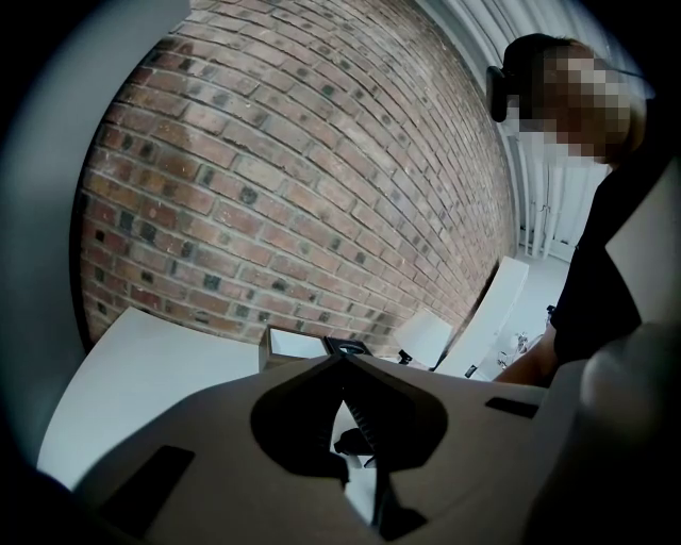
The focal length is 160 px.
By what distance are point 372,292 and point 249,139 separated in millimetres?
608

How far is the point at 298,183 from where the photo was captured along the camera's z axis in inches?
14.37

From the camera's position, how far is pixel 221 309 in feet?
1.276

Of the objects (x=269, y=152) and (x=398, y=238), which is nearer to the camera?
(x=269, y=152)

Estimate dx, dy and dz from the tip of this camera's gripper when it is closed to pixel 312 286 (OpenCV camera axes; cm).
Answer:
(-9.3, -1.1, 37.9)

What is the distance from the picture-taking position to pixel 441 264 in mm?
758

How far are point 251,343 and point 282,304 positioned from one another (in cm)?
17.6

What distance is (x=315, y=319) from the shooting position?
542 mm

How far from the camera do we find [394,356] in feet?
2.964

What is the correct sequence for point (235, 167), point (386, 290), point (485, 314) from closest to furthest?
point (235, 167)
point (386, 290)
point (485, 314)

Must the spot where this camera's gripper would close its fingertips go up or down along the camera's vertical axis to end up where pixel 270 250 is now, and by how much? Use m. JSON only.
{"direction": "up", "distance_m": 0.112}

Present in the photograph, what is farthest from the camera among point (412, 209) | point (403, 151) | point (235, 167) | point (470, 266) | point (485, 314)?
point (485, 314)

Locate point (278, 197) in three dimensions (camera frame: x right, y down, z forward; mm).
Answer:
(-151, -186, 357)

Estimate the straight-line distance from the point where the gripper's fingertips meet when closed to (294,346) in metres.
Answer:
0.450

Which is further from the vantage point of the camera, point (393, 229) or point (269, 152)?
point (393, 229)

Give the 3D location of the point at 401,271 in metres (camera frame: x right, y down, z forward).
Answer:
(0.256, -0.005, 0.641)

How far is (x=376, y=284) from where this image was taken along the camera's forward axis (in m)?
0.604

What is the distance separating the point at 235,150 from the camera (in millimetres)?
274

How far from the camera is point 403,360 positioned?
60.9cm

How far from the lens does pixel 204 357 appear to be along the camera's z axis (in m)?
0.318

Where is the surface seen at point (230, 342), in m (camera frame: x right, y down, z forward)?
(-0.339, 0.214, 0.418)

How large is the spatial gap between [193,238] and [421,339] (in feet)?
2.538

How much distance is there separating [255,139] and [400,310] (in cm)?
83.0

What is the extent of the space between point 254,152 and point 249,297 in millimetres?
372

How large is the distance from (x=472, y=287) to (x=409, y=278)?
36.42 inches

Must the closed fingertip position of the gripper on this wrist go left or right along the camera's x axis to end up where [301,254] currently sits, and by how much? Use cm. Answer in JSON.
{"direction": "left", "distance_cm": 11.5}

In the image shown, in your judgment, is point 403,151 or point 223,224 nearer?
point 223,224
